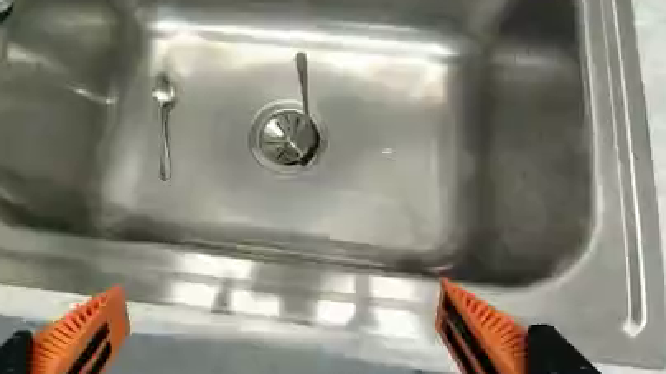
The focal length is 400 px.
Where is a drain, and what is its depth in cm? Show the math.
Position in the image: (287, 142)
Edge pixels: (259, 111), (309, 165)
Size in the image = √((309 - 259)² + (165 - 111)²) = 74 px
True size ≈ 11.2 cm
Distance = focal length × true size / size in the image = 400 × 11.2 / 74 = 60.5 cm
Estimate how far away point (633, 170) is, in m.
0.32
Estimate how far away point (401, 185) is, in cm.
54.8
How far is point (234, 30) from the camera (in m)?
0.59
